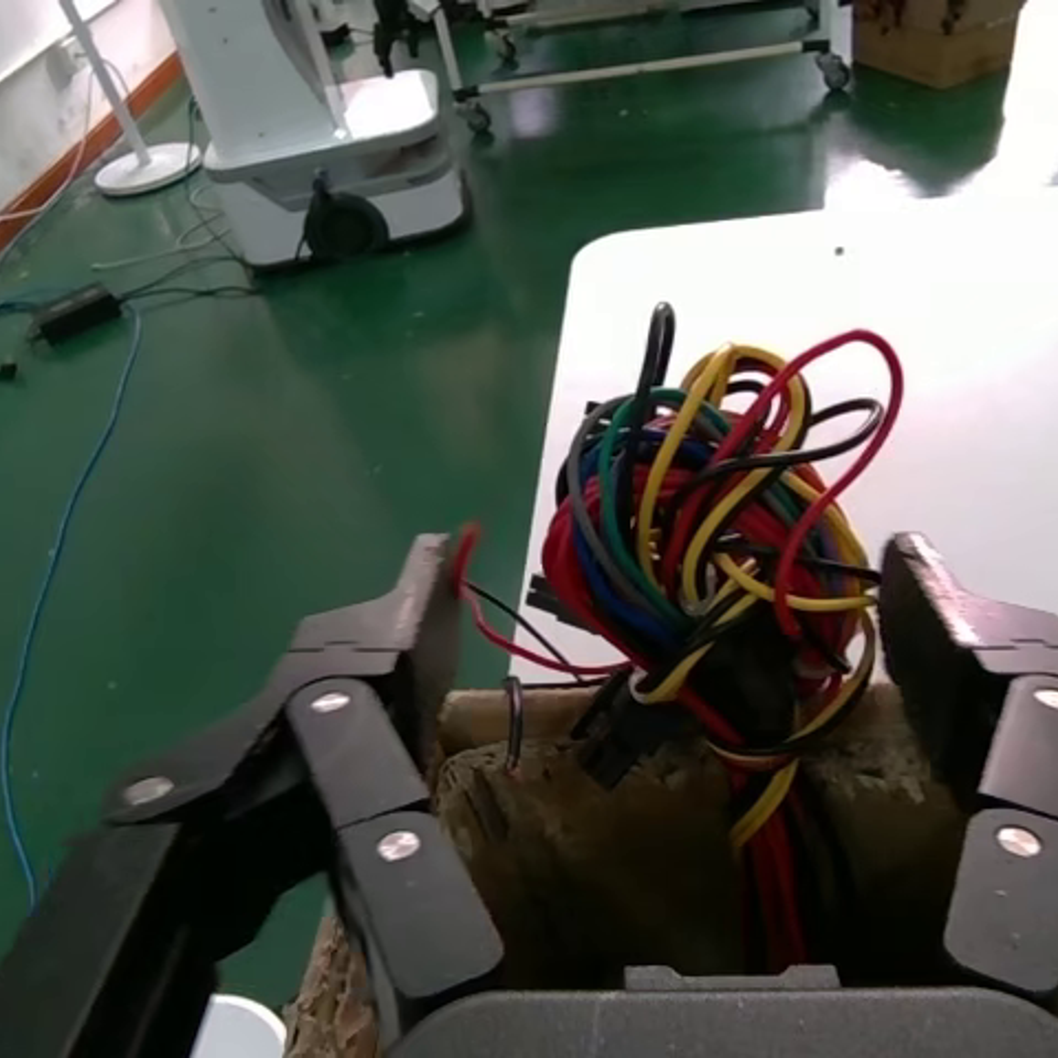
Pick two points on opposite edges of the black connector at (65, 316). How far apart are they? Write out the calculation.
Physical size ≈ 20.9 cm
Endpoints: (35, 330), (116, 295)
Size in pixels = √((116 − 35)² + (330 − 295)²) = 88 px
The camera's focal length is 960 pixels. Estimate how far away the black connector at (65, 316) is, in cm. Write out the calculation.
Depth = focal length × physical size ÷ size in pixels = 960 × 20.9 ÷ 88 = 228.0 cm
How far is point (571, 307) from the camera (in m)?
0.756
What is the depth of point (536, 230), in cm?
228.7
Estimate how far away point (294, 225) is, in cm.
227.7
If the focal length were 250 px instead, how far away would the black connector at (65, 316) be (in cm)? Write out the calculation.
Depth = focal length × physical size ÷ size in pixels = 250 × 20.9 ÷ 88 = 59.4 cm
